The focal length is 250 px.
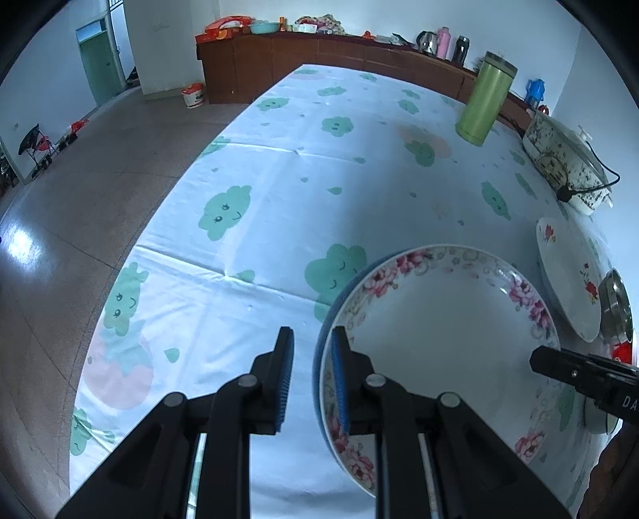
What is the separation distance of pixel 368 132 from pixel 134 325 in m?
0.351

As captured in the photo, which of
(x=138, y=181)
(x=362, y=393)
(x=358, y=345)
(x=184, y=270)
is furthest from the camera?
(x=138, y=181)

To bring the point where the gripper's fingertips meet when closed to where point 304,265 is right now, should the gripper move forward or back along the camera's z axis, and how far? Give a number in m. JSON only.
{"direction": "forward", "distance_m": 0.058}

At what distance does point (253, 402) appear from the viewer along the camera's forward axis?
73 millimetres

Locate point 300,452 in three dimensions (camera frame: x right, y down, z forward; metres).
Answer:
(-0.008, 0.114, 0.125)

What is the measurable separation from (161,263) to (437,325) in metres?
0.224

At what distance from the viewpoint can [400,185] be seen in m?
0.239

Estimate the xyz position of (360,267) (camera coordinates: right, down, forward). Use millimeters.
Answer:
(38, -5, 190)

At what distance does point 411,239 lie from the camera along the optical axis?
0.205m

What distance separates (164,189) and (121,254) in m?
0.525

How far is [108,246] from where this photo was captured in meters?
1.138

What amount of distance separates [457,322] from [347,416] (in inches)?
4.95

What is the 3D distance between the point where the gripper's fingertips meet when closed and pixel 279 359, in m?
0.040

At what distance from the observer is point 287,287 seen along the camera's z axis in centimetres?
17.9

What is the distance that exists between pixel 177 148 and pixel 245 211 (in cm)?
197.3

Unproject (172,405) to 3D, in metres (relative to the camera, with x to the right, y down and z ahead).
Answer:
(-0.046, 0.043, 0.061)

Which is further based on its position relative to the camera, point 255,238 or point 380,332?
point 255,238

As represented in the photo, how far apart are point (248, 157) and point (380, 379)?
0.261 meters

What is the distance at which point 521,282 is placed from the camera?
0.132 meters

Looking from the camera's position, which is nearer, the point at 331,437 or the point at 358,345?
the point at 331,437

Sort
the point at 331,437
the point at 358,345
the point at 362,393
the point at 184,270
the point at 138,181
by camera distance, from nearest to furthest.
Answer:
the point at 362,393, the point at 331,437, the point at 358,345, the point at 184,270, the point at 138,181

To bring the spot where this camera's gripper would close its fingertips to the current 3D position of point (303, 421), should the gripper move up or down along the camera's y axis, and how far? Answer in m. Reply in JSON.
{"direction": "down", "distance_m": 0.060}

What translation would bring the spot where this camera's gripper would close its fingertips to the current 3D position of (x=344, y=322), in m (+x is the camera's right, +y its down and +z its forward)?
(0.018, -0.007, 0.004)

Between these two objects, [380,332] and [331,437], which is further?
[380,332]

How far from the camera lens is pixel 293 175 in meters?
0.237

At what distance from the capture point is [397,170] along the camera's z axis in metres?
0.252

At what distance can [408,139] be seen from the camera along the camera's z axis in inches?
11.56
